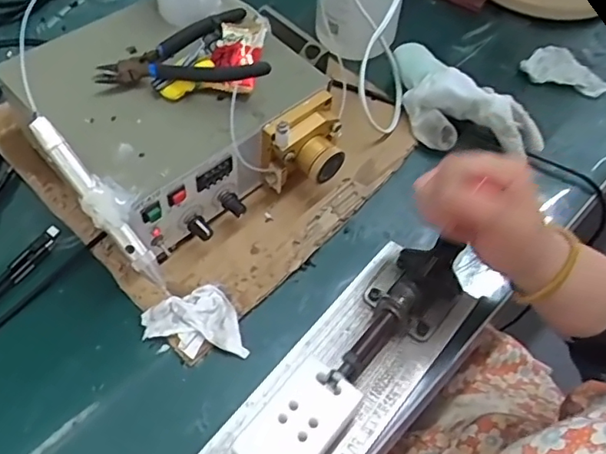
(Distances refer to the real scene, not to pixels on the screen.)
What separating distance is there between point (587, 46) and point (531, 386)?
368 mm

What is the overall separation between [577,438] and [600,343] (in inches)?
4.04

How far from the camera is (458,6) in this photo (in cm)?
62.3

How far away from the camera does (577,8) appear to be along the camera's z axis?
1.983 ft

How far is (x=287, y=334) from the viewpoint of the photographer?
41.3 centimetres

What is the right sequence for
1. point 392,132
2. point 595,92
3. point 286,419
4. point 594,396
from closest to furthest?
point 286,419 → point 594,396 → point 392,132 → point 595,92

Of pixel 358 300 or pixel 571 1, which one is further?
pixel 571 1

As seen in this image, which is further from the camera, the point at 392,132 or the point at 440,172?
the point at 392,132

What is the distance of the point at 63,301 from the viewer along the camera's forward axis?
0.418 metres

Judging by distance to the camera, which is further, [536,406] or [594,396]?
[536,406]

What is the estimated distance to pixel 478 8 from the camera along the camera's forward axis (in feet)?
2.037

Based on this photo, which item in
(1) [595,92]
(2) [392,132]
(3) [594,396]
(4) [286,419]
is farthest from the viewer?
(1) [595,92]

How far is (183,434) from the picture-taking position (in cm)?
36.8

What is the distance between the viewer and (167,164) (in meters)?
0.382

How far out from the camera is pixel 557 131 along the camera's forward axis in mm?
519

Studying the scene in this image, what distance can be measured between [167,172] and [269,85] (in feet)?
0.353

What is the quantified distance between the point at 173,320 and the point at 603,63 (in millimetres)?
486

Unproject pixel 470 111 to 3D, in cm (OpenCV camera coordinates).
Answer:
(14.4, -10.0, 48.5)

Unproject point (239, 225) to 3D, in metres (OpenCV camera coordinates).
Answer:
(-0.051, -0.001, 0.447)

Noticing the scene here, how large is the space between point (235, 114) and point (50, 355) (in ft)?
0.705

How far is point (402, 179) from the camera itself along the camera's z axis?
1.568ft

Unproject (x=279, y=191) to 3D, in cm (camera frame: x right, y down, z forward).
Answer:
(-1.9, -2.9, 44.9)

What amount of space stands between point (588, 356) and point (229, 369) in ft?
0.811
